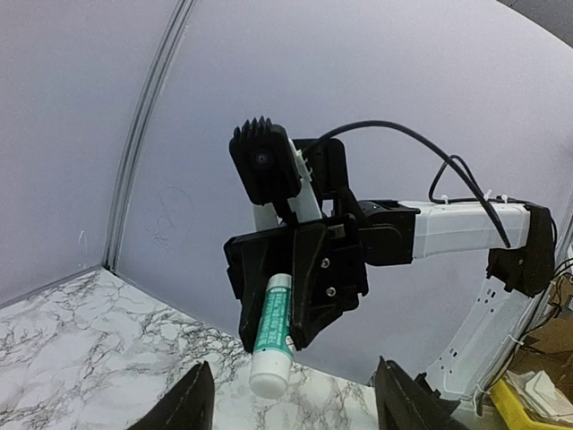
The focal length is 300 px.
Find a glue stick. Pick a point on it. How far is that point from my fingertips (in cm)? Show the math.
Where the fingertips would meet: at (295, 378), depth ≈ 9.3 cm
Glue stick: at (271, 363), depth ≈ 11.9 cm
Forward = object depth - fingertip depth = 11.9 - 9.3 = 2.6 cm
Right of the fingertips ≈ -1.0 cm
Down from the fingertips ≈ 0.7 cm
Straight-line distance = √(forward² + right² + down²) = √(2.6² + (-1.0)² + 0.7²) = 2.9 cm
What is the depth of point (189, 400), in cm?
7.1
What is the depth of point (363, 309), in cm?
62.4
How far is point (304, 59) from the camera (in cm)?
56.7
